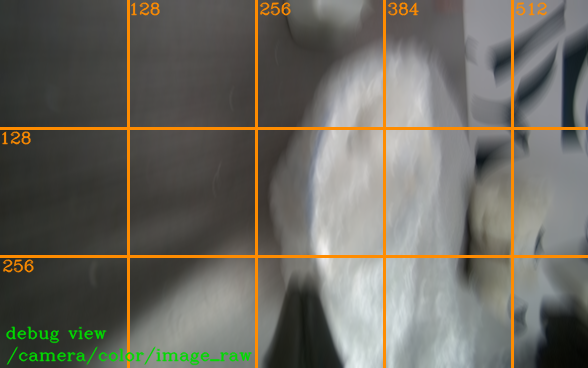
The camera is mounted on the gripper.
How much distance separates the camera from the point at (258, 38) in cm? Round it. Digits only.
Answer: 12
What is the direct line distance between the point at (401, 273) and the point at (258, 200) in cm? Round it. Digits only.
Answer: 9
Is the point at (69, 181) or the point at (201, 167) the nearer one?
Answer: point at (69, 181)
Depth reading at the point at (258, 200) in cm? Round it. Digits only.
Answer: 12
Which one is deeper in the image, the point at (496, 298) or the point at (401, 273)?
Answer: point at (496, 298)
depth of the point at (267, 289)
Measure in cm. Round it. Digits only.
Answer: 13
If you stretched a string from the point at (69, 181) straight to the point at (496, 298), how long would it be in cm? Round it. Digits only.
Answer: 63
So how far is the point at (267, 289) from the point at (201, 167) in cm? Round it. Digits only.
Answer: 8
